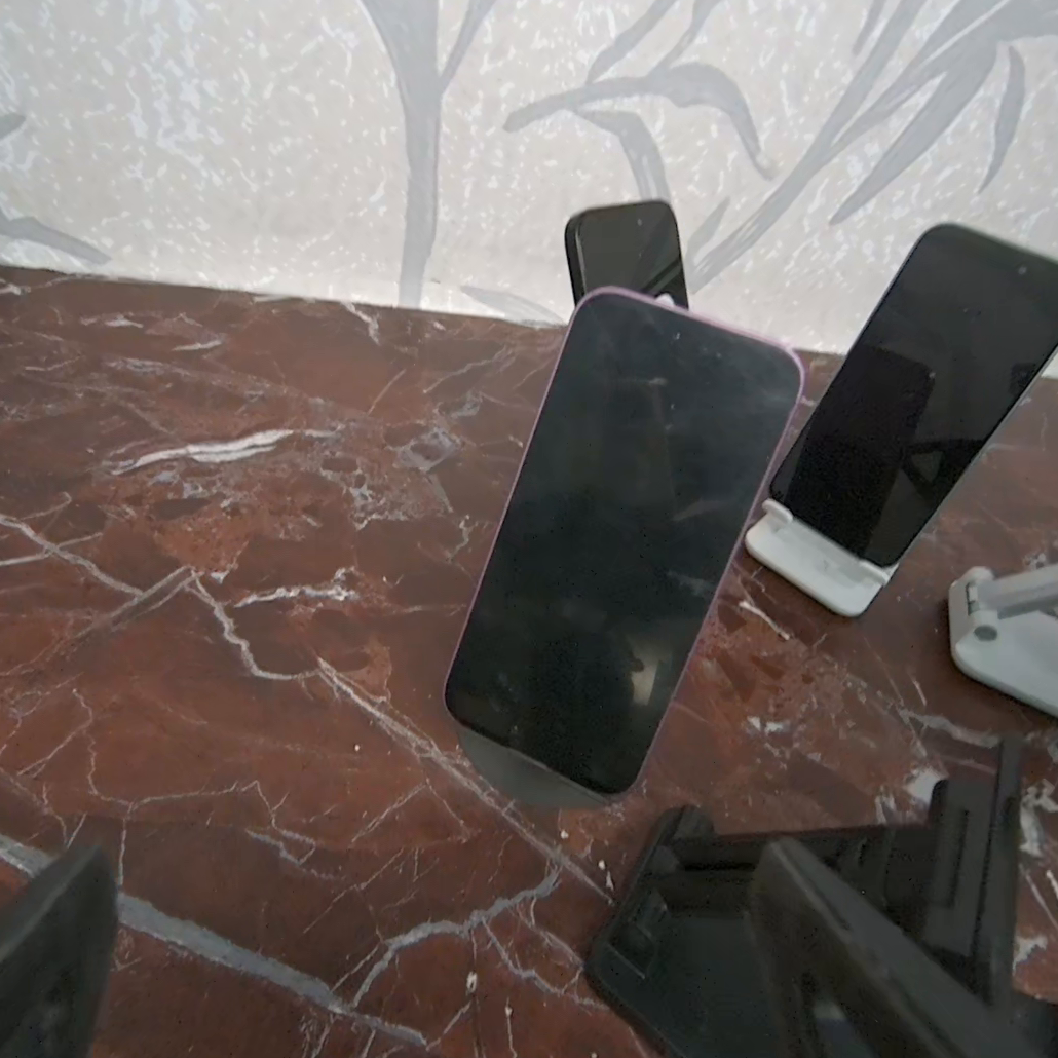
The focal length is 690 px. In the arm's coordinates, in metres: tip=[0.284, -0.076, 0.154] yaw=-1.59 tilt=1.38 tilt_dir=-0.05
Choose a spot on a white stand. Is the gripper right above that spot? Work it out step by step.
White stand: pixel (820, 558)
Where the gripper would land: below the image
Gap right in the image ≈ 0.227 m
Gap up in the image ≈ 0.225 m
Image right, in the arm's axes = (cos(yaw), sin(yaw)) = (cos(-1.59), sin(-1.59)) = (-0.019, -1.000)
Image up, in the arm's axes = (-sin(yaw), cos(yaw)) = (1.000, -0.019)
Move = gap right × image right + gap up × image up = 0.227 × (-0.019, -1.000) + 0.225 × (1.000, -0.019) = (0.221, -0.231) m
Goal = tip + move = (0.284, -0.076) + (0.221, -0.231) = (0.505, -0.307) m
Length of the move = √(0.221² + (-0.231)²) = 0.320 m
Lined up (within 0.02 m)? 0.320 ≥ 0.02, so no
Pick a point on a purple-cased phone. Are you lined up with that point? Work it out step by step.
Purple-cased phone: pixel (615, 538)
Where the gripper would land: below the image
Gap right in the image ≈ 0.065 m
Gap up in the image ≈ 0.120 m
Image right, in the arm's axes = (cos(yaw), sin(yaw)) = (cos(-1.59), sin(-1.59)) = (-0.019, -1.000)
Image up, in the arm's axes = (-sin(yaw), cos(yaw)) = (1.000, -0.019)
Move = gap right × image right + gap up × image up = 0.065 × (-0.019, -1.000) + 0.120 × (1.000, -0.019) = (0.119, -0.067) m
Goal = tip + move = (0.284, -0.076) + (0.119, -0.067) = (0.403, -0.143) m
Length of the move = √(0.119² + (-0.067)²) = 0.137 m
Lined up (within 0.02 m)? 0.137 ≥ 0.02, so no
